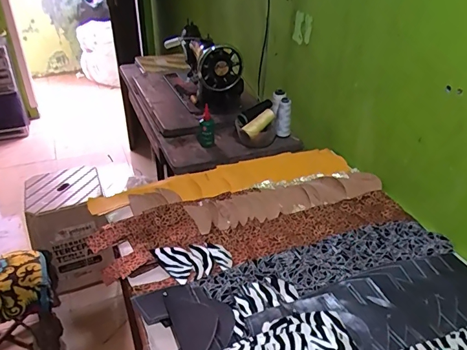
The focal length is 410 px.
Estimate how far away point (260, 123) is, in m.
1.134
